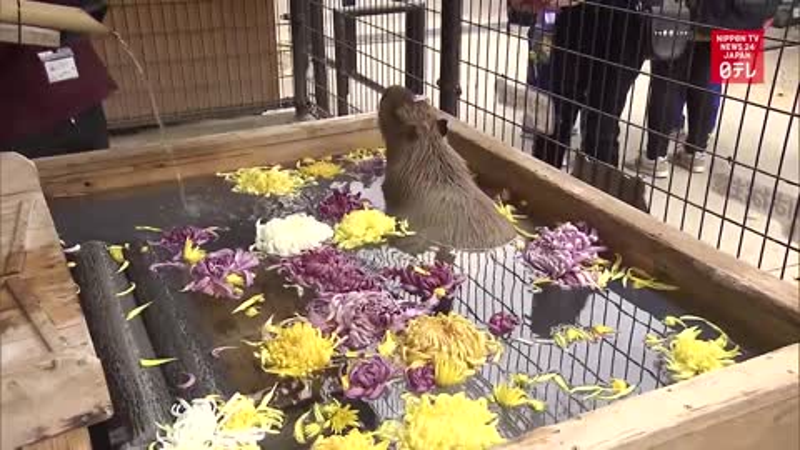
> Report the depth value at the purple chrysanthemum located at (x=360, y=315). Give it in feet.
Along the camera's viewing axis, the purple chrysanthemum located at (x=360, y=315) is 7.0 ft out.
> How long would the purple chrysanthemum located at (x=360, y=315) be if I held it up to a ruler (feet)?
The true length of the purple chrysanthemum located at (x=360, y=315), not its pixel size, is 0.7 ft.
